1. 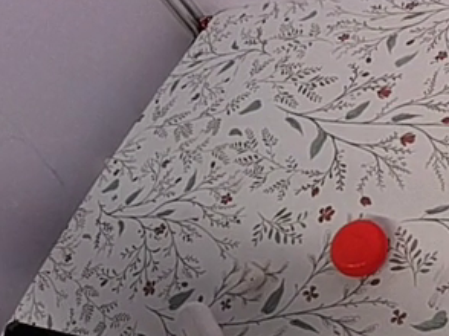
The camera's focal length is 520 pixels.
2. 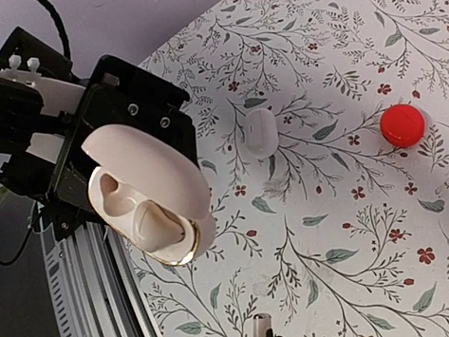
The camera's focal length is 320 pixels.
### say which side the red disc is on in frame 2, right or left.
right

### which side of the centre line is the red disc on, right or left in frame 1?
right

